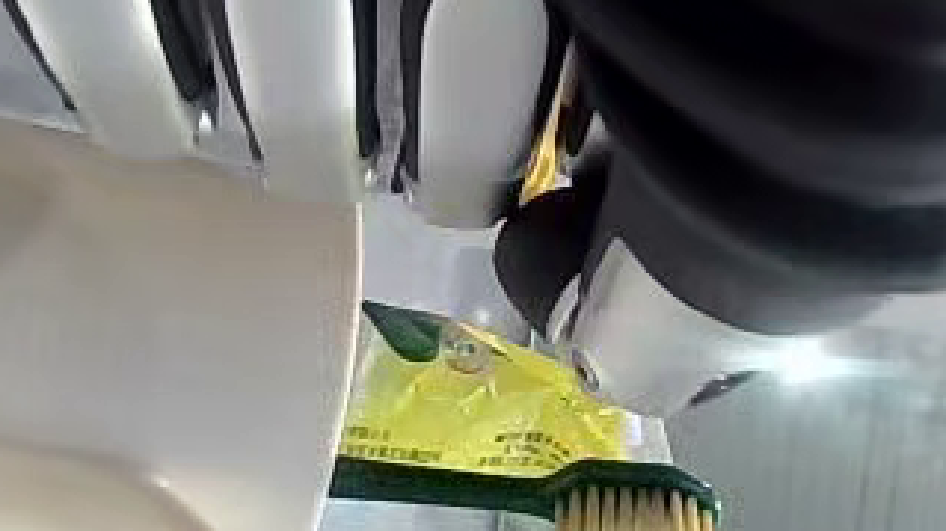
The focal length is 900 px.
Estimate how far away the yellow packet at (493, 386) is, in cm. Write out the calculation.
Physical span ≈ 2.7 cm
Endpoints: (479, 470), (502, 338)
Apparent span = √((502 - 479)² + (470 - 338)²) = 134 px
Distance = focal length · physical span / apparent span = 900 · 2.7 / 134 = 18.1 cm
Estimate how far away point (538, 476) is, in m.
0.178
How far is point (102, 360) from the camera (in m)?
0.121
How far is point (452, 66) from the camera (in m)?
0.096
